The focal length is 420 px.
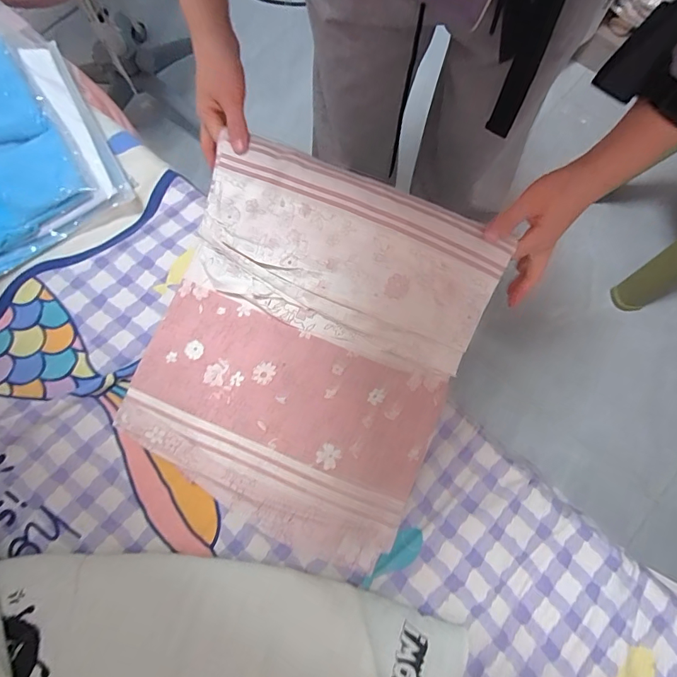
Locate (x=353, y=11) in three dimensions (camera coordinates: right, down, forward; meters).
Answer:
(0.019, -0.382, 0.490)

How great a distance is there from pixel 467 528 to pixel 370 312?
26.0 cm

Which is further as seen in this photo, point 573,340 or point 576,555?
point 573,340

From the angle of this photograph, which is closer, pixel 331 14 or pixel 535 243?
pixel 535 243

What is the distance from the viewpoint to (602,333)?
1.101 m

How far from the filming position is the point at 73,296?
0.529 meters

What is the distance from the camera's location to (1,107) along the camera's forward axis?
0.527 m

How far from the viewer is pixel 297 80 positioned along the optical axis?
4.415 feet

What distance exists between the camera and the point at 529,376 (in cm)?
109.9

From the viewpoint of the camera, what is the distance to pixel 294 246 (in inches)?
19.48

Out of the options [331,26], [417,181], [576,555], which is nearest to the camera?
[576,555]

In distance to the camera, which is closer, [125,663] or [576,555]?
[125,663]

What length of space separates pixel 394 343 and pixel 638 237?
0.973 meters

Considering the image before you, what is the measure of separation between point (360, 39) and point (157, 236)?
0.358 meters

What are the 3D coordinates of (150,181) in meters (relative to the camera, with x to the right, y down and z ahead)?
(-0.252, -0.211, 0.573)

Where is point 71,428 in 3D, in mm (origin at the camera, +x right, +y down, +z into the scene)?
(-303, 102, 487)

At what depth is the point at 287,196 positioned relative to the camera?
48.3 centimetres

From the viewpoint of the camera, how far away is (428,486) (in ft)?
1.563

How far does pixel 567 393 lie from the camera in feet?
3.488

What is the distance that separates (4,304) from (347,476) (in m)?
0.462

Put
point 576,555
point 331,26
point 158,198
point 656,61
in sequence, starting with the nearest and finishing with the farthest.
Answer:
point 656,61
point 576,555
point 331,26
point 158,198

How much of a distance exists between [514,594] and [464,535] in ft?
0.250

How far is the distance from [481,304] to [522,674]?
38.3 centimetres
